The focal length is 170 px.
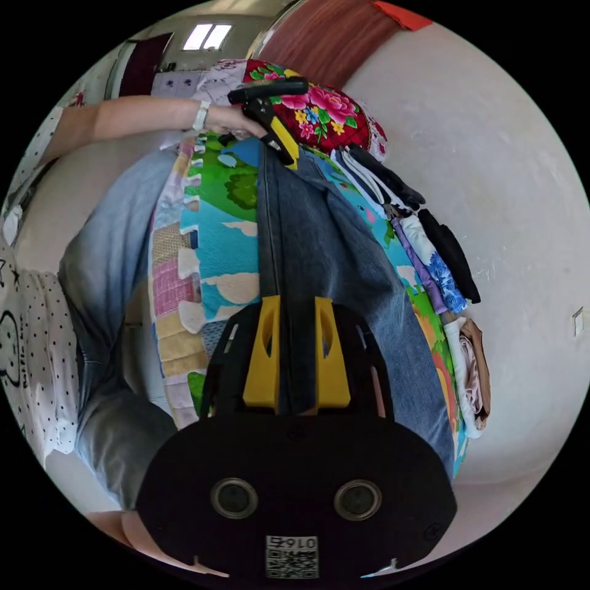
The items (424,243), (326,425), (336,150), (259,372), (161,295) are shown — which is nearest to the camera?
(326,425)

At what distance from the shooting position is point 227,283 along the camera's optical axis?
8.76 inches

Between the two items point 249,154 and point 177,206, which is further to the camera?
point 249,154

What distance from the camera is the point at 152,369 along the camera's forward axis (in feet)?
2.01

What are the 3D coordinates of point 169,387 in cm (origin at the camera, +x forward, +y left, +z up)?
(18.5, 17.0, -12.1)

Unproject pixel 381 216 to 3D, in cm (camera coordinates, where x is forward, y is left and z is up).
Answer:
(62.1, -37.1, 35.0)

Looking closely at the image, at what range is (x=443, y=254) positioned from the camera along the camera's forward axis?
0.48m

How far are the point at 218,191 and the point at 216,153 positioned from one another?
19.7 centimetres

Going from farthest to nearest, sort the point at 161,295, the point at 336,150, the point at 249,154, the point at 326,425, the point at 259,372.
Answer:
the point at 336,150 → the point at 249,154 → the point at 161,295 → the point at 259,372 → the point at 326,425

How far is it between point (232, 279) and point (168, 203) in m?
0.26

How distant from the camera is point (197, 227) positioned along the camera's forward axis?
24.7 centimetres

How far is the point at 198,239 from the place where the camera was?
9.31 inches

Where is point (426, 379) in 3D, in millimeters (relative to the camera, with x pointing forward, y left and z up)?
(296, -301, -179)

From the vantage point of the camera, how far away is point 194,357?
7.59 inches

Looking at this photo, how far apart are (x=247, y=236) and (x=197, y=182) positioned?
19.4 cm

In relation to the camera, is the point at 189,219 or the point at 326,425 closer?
the point at 326,425

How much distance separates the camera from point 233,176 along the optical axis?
12.90 inches

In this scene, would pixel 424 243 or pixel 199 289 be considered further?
pixel 424 243

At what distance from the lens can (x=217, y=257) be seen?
0.23 metres

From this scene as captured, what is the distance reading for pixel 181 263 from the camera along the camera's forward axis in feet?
0.69

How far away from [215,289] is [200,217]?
5.68 inches

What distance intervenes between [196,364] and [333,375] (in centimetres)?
19.1

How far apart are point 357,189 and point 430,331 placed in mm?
638
